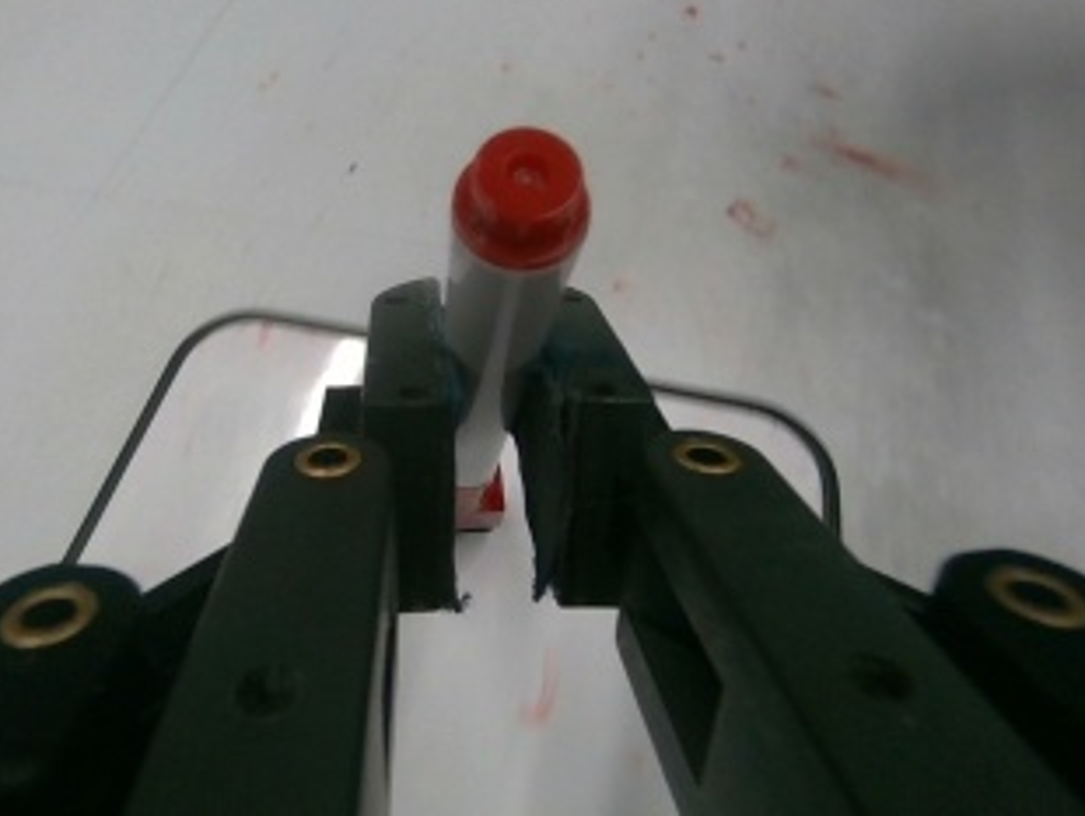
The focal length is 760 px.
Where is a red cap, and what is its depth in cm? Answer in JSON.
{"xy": [523, 215], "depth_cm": 7.2}
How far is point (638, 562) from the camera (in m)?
0.084
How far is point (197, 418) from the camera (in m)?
0.185
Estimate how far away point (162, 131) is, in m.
0.250
